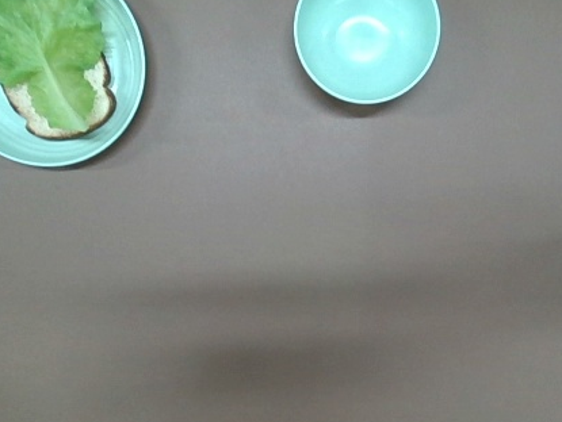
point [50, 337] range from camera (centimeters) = 56.9
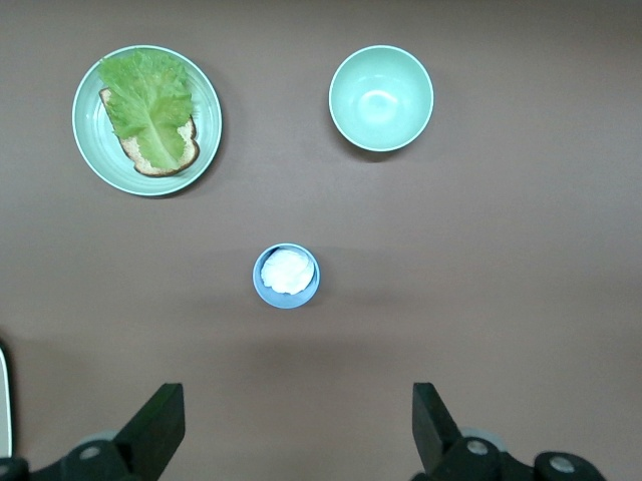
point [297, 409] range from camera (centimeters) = 58.1
